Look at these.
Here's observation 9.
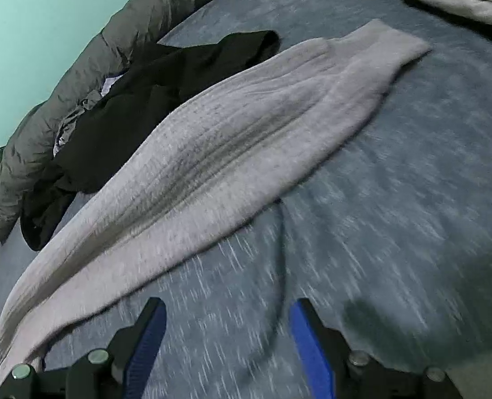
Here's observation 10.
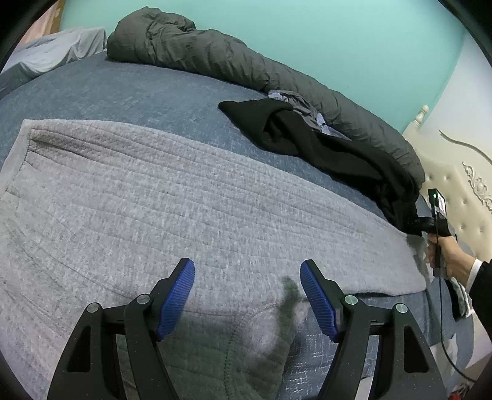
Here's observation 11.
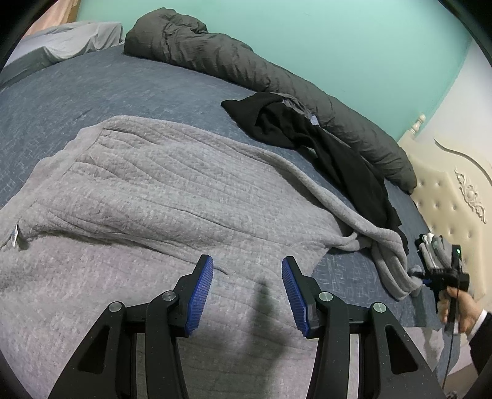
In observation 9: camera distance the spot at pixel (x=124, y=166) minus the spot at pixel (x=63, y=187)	-0.17 metres
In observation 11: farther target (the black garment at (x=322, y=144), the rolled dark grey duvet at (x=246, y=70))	the rolled dark grey duvet
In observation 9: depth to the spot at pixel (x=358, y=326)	0.14 metres
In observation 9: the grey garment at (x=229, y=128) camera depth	0.23 metres
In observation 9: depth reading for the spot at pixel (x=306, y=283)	0.18 metres
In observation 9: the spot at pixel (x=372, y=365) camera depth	0.07 metres
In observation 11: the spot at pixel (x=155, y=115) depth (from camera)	0.28 metres
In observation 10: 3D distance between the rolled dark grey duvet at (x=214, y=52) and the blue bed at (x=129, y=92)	0.35 metres
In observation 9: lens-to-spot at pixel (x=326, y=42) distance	0.24 metres
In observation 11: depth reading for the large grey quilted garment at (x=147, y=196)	0.15 metres
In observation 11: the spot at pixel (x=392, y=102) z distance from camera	0.87 metres
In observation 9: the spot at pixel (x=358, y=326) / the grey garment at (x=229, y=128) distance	0.18 metres
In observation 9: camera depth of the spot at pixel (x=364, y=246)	0.17 metres
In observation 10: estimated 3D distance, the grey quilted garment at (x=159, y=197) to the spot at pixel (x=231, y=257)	0.08 metres
